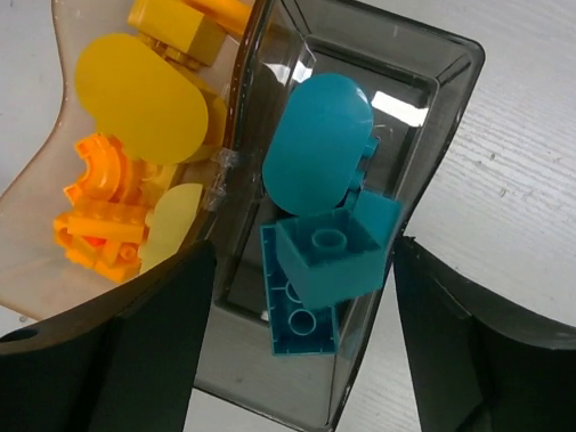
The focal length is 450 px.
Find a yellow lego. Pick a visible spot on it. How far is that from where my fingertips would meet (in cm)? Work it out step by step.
Where the fingertips would meet: pixel (303, 248), depth ~ 14.9 cm
Yellow lego: pixel (159, 15), depth ~ 19.5 cm
Ahead = object depth - fingertip depth = 19.5 - 14.9 = 4.6 cm
Right of the fingertips ~ -6.5 cm
Down from the fingertips ~ -9.5 cm
Distance = sqrt(ahead**2 + right**2 + down**2) = sqrt(4.6**2 + (-6.5)**2 + (-9.5)**2) = 12.4 cm
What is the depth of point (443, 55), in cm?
17.4
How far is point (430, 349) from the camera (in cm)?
10.2
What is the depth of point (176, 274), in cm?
11.1
